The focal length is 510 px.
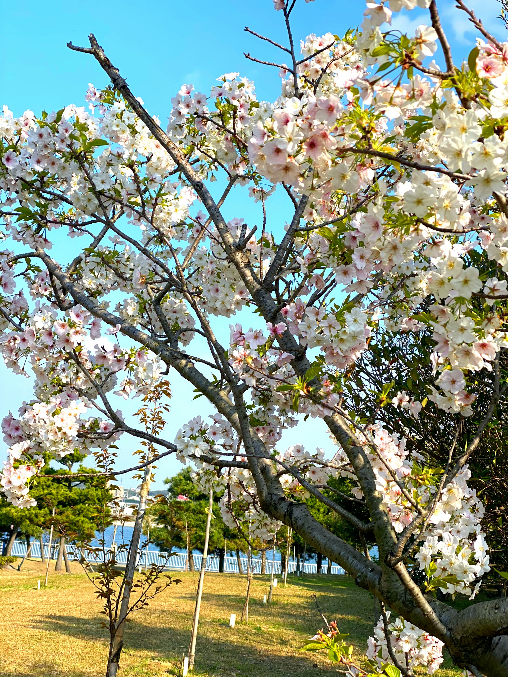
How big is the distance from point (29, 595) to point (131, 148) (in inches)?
539

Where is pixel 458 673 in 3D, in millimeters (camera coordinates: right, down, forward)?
(3191, 5241, 7988)

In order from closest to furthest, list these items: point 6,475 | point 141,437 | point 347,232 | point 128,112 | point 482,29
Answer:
1. point 482,29
2. point 347,232
3. point 141,437
4. point 6,475
5. point 128,112

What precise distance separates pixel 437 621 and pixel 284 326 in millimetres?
1094

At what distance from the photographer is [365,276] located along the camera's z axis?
1.70 m

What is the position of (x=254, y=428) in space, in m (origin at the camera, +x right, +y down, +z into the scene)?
(0.00, 0.43, 2.46)

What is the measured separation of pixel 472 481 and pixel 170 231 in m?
3.86

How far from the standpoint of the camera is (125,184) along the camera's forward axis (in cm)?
284

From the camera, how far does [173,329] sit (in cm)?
329

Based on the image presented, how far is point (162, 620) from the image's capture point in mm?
10938

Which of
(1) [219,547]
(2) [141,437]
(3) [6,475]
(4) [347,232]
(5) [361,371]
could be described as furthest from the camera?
(1) [219,547]

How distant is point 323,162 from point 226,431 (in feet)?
5.57

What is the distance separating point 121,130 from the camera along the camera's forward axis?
2.91m

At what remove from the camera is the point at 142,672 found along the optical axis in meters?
6.90

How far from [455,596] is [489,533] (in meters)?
5.03

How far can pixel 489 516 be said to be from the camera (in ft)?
20.8

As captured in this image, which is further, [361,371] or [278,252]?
[361,371]

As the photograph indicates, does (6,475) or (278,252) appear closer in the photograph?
(278,252)

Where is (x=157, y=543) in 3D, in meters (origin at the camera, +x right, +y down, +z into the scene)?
(-4.54, 9.64, 24.03)

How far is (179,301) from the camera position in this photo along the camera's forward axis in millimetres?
3299

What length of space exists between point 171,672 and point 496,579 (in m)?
4.56

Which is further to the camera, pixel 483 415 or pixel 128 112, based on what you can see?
pixel 483 415

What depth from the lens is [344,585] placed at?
72.8 feet
